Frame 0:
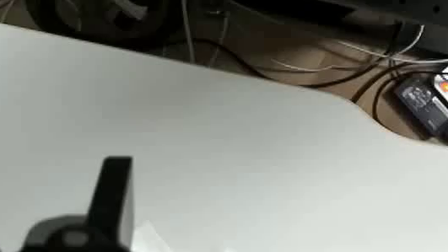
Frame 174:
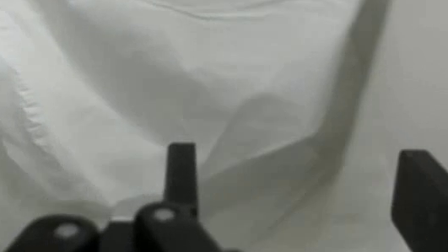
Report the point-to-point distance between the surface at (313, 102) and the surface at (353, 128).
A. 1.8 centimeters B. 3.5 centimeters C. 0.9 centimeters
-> B
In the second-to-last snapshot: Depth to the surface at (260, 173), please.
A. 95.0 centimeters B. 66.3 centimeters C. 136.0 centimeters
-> B
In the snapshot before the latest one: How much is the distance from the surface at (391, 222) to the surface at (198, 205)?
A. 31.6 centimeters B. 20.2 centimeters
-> B
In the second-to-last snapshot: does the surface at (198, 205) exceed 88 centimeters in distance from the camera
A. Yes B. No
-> B
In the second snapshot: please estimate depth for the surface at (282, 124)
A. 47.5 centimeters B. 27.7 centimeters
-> B
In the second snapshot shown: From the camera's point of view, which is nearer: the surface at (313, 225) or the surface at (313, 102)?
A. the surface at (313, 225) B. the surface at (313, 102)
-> B
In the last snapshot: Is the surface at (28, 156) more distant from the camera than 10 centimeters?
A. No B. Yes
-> B
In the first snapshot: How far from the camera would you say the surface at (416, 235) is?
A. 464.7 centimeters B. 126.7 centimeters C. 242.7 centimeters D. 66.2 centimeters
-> D
